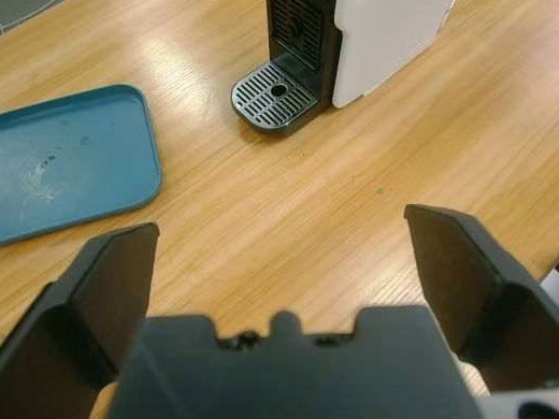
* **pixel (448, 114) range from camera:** 393 mm
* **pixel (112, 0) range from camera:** 490 mm
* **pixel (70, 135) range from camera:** 381 mm
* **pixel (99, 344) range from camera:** 75 mm
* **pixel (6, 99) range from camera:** 408 mm
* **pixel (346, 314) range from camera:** 288 mm
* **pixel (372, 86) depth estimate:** 403 mm
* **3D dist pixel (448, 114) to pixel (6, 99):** 541 mm
